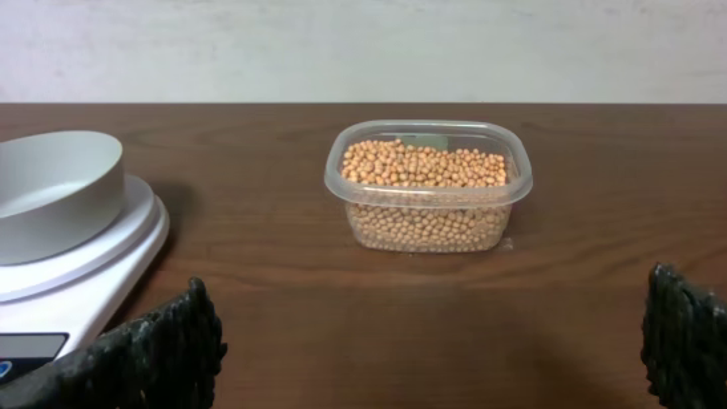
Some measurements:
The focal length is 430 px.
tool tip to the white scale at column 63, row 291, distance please 31.2 centimeters
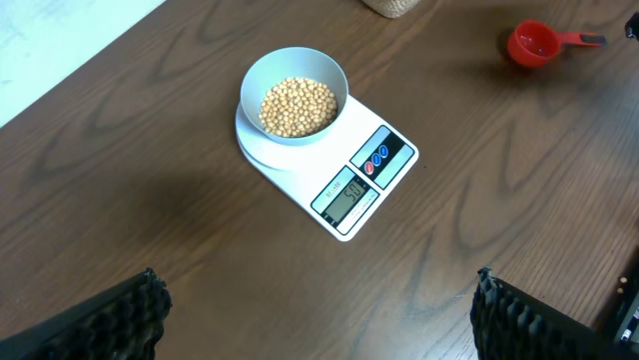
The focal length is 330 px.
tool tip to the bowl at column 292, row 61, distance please 35.0 centimeters
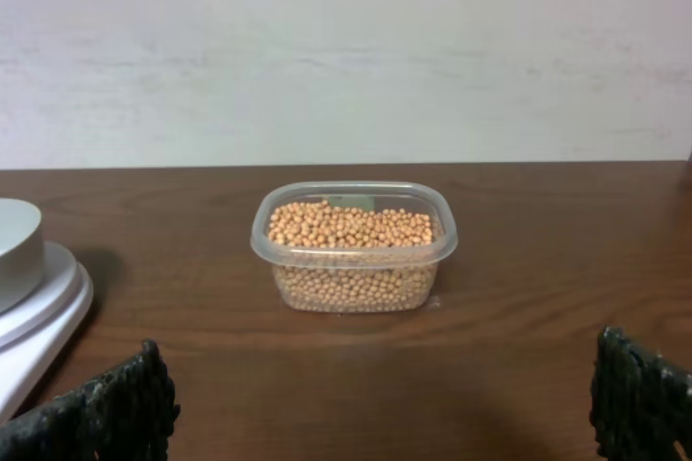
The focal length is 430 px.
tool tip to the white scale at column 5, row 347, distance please 31.6 centimeters
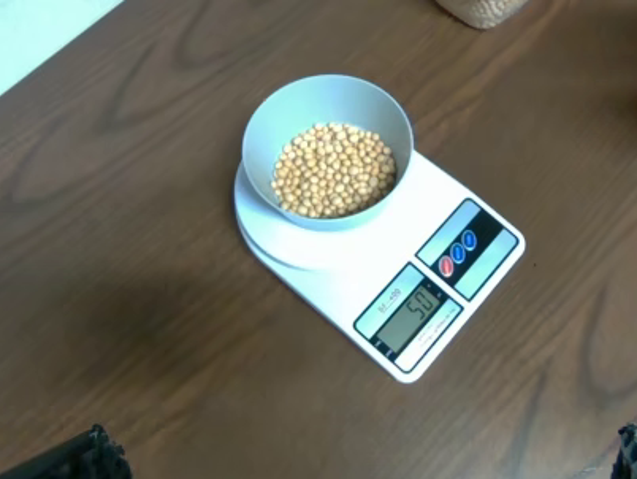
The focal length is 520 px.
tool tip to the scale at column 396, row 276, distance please 30.5 centimeters
